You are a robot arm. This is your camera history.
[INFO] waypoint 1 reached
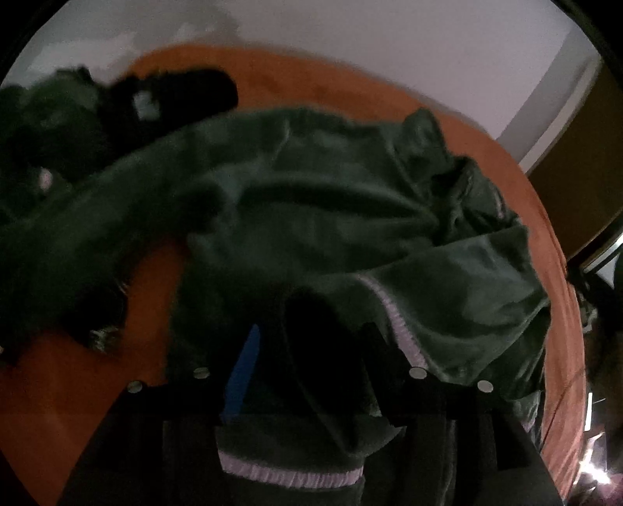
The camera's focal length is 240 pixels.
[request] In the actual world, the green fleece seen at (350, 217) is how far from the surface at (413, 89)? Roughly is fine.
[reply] 88 cm
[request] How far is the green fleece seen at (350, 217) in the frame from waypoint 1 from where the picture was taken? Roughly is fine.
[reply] 23 cm
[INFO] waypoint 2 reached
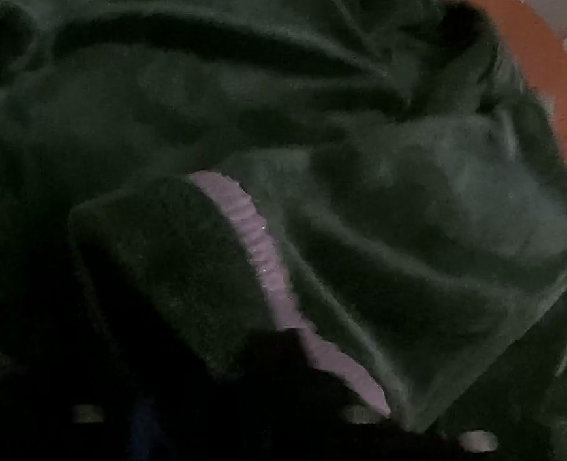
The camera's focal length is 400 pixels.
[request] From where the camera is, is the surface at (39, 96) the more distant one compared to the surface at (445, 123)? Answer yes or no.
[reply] No
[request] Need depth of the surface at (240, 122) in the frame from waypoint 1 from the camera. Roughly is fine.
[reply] 21 cm
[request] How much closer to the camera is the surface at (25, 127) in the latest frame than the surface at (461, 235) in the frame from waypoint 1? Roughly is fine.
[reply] 10 cm
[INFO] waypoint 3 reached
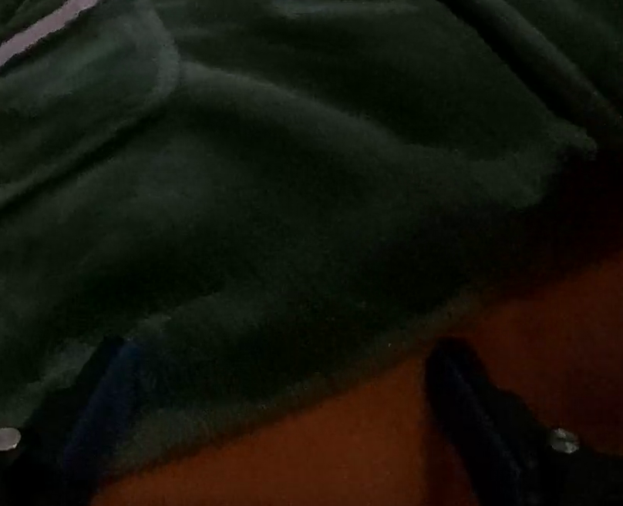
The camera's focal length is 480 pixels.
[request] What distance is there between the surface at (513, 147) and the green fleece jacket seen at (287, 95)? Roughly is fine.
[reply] 7 cm
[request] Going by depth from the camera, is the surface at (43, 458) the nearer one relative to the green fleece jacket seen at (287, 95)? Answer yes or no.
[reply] Yes
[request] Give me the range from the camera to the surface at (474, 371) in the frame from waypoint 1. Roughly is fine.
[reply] 16 cm
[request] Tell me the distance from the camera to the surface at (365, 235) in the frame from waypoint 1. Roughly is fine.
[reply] 23 cm
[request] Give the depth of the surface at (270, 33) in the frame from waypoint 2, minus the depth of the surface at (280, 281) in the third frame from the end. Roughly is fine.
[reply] 5 cm
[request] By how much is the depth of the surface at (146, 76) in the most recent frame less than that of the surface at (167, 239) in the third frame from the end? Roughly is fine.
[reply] 3 cm
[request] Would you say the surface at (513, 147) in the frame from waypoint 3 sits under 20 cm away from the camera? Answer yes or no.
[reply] Yes
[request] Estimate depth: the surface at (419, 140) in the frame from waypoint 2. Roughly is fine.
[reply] 23 cm
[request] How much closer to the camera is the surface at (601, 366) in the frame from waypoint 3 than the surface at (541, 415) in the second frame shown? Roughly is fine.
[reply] 10 cm
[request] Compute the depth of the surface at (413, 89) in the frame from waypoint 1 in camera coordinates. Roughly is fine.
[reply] 71 cm
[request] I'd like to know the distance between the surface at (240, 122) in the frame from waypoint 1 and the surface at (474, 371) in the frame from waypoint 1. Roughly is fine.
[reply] 33 cm
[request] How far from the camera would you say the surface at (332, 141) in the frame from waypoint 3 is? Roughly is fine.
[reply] 13 cm
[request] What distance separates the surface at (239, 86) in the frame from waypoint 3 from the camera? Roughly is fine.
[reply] 15 cm
